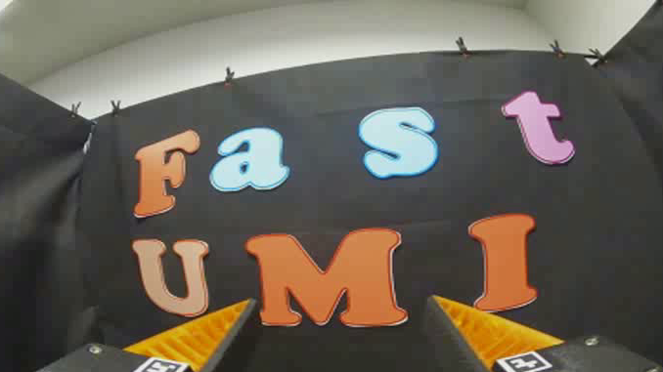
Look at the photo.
How far from the camera would you say the black cloth wall near [333, 189] is? A rough figure will do.
~79 cm
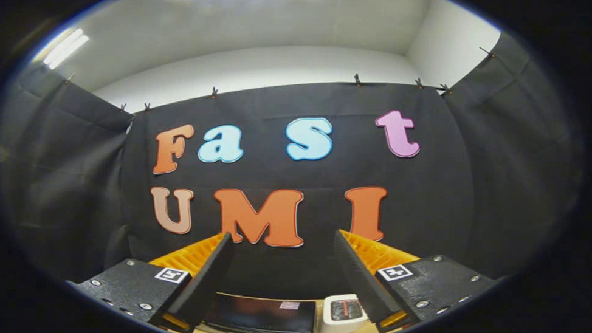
How far from the camera would you say point [380, 96] is? A rough figure will do.
~87 cm
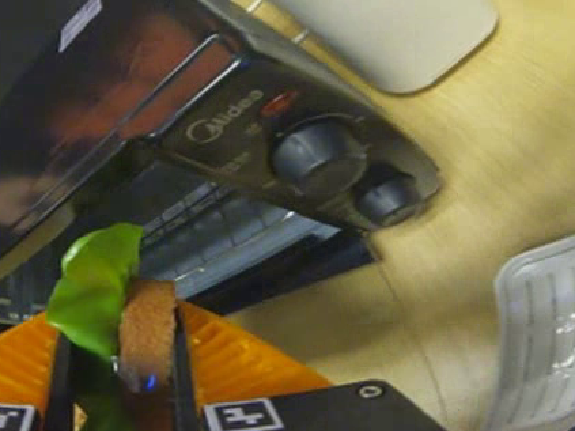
How far from the camera would you say the toaster oven near [192, 152] is? A rough figure will do.
~15 cm
